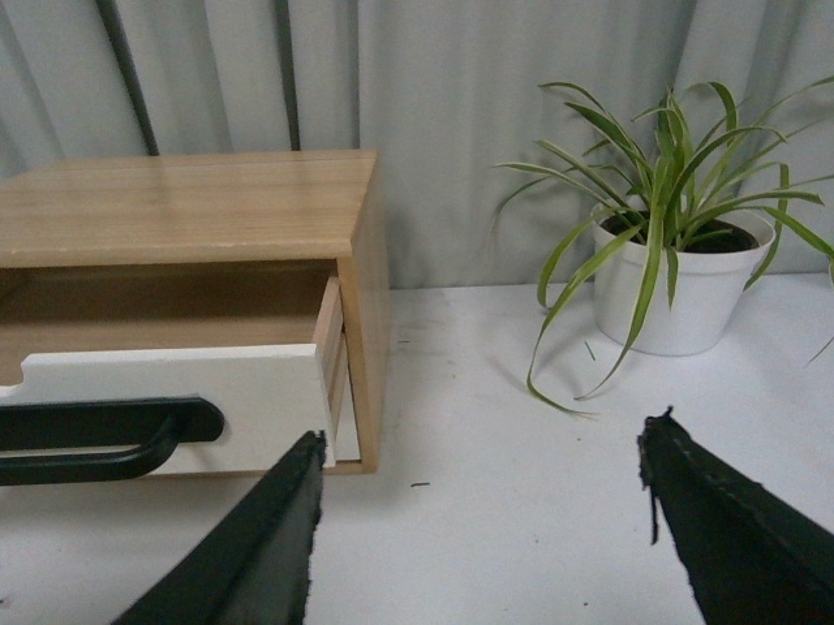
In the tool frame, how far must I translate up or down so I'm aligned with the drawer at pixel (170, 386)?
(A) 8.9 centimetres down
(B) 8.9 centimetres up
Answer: (A) 8.9 centimetres down
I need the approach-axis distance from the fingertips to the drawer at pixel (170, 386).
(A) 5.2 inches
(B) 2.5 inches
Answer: (A) 5.2 inches
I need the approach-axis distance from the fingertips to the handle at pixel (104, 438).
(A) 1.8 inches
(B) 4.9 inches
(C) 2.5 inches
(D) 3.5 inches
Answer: (B) 4.9 inches
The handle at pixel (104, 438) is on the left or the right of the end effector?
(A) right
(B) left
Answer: (B) left
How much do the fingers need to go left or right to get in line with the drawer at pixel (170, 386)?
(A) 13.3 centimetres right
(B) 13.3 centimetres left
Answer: (B) 13.3 centimetres left
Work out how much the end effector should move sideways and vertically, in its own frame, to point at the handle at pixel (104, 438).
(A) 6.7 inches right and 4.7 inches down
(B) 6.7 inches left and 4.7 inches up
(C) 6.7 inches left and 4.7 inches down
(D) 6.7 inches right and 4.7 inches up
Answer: (C) 6.7 inches left and 4.7 inches down
